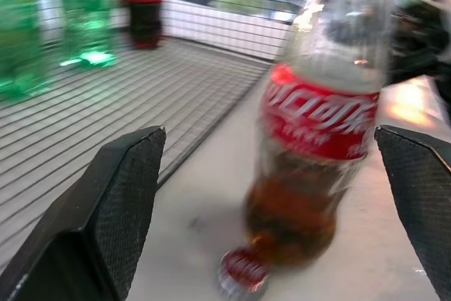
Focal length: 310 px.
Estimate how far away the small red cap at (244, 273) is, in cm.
16.4
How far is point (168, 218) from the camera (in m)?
0.187
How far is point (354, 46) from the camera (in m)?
0.129
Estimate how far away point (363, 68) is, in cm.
12.8
